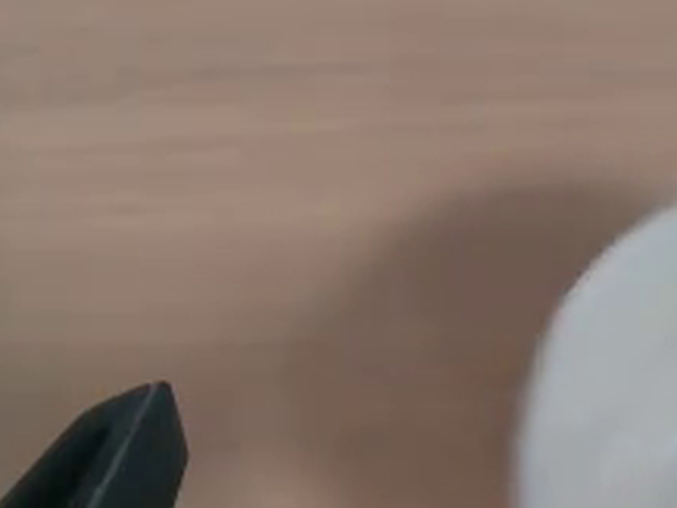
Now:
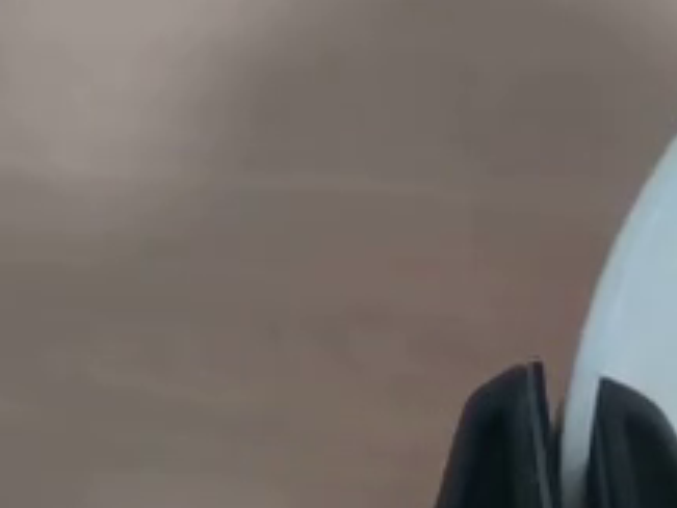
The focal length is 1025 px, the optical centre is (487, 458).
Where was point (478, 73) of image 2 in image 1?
[460, 233]
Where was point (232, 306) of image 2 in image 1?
[277, 433]
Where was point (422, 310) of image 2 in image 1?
[430, 423]
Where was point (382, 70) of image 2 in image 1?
[383, 238]
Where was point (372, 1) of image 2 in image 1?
[371, 186]
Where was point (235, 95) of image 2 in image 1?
[268, 268]
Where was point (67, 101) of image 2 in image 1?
[136, 284]
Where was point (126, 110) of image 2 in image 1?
[183, 287]
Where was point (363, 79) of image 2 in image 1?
[369, 247]
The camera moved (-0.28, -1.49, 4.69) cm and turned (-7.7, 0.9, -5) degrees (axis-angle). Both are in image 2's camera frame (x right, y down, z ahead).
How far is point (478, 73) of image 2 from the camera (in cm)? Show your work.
In image 1: (460, 233)
Lens distortion: small
With the camera's turn undone = (460, 233) rotated by (7.7, -0.9, 5) degrees = (469, 81)
Parallax in x = 469 - 478 = -9 px, too small to triangulate
Depth ~ 23.0 cm
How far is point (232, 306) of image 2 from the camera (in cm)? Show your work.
In image 1: (277, 433)
Lens distortion: small
With the camera's turn undone = (277, 433) rotated by (7.7, -0.9, 5) degrees = (266, 274)
Parallax in x = 266 - 232 = 34 px
Pixels from centre = 266 - 487 = -221 px
Depth = (focal length * move right - pixels from centre * move ahead) / parallax = (1025 * (-0.28) - (-221) * 4.69) / 34 = (-287 - (-1036.49)) / 34 = 749.49 / 34 = 22.0 cm
